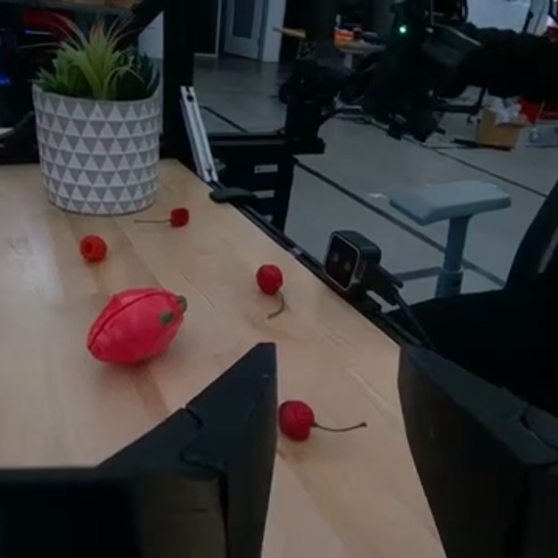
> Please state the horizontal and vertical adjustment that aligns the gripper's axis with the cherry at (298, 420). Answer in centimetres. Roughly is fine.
1 cm to the left and 13 cm down
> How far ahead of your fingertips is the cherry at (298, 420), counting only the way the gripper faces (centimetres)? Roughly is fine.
17 cm
